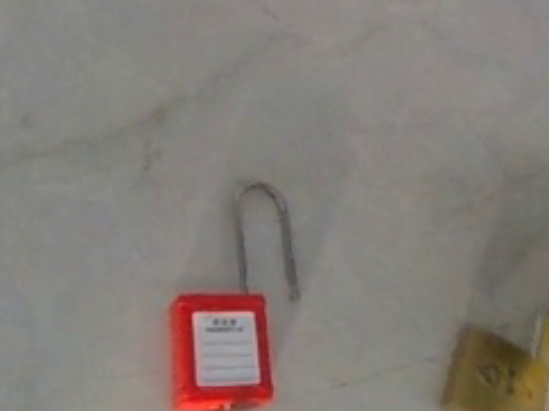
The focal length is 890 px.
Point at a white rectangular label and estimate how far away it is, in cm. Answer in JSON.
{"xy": [229, 351], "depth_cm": 36.6}
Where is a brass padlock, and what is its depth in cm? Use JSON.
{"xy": [493, 391], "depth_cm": 40.9}
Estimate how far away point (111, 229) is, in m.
0.39
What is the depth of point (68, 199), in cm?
39.4
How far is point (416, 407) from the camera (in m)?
0.41
